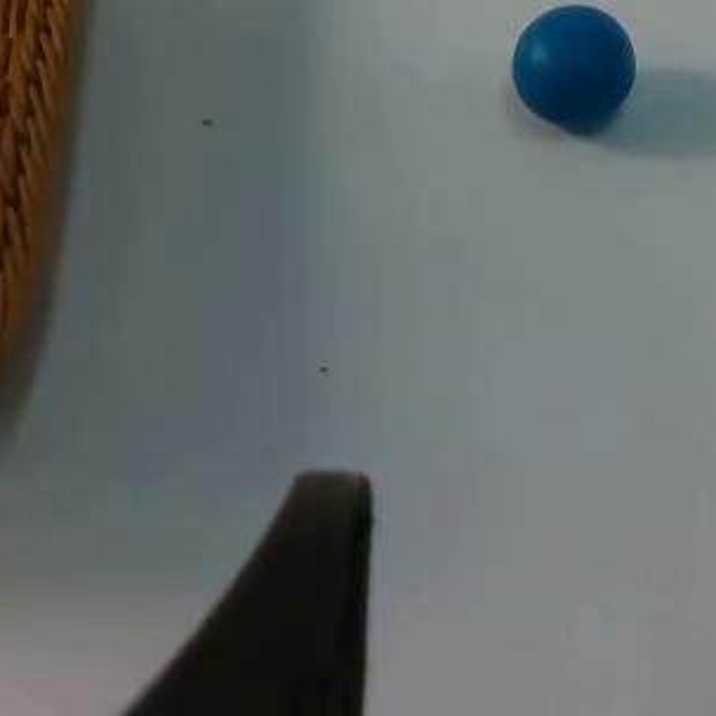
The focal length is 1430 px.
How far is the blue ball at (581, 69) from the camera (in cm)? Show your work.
True size ≈ 4.5 cm
Edge pixels: (518, 38), (630, 94)
Size in the image = sqrt((630 - 518)^2 + (94 - 38)^2) = 125 px
Distance from the camera = focal length * true size / size in the image = 1430 * 4.5 / 125 = 51.5 cm
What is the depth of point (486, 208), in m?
0.512
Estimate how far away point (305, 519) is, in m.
0.106
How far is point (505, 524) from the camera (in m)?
0.431
